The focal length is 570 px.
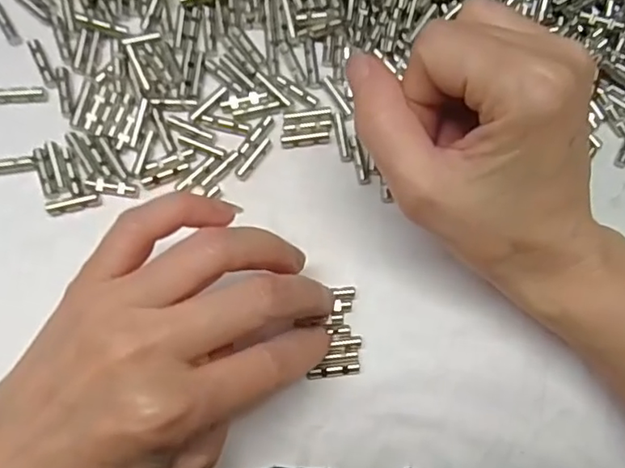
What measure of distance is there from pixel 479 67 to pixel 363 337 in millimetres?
110

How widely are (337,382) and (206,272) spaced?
0.08 meters

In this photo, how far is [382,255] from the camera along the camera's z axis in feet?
0.77

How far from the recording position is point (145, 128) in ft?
0.83

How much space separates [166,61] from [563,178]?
0.17 metres

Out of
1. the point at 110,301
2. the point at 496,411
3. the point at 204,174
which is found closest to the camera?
the point at 110,301

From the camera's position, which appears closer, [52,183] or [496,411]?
[496,411]

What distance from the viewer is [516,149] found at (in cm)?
17.0

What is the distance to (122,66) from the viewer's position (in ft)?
0.85

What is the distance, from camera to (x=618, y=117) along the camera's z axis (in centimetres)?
24.1

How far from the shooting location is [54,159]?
9.83 inches

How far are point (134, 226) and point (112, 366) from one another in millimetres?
45

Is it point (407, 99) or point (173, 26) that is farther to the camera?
point (173, 26)

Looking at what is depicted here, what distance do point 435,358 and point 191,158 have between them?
0.424 feet

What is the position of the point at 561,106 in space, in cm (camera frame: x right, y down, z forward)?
(7.3, -3.6, 16.4)

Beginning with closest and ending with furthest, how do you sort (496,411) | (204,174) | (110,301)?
1. (110,301)
2. (496,411)
3. (204,174)

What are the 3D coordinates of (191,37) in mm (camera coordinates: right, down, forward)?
(-48, -80, 263)

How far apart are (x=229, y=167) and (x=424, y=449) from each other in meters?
0.14

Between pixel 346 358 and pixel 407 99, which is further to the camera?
pixel 346 358

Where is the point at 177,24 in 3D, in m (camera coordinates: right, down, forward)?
(-0.054, -0.085, 0.264)

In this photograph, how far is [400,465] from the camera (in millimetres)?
211

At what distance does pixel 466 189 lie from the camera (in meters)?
0.18

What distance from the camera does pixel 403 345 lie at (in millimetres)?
224
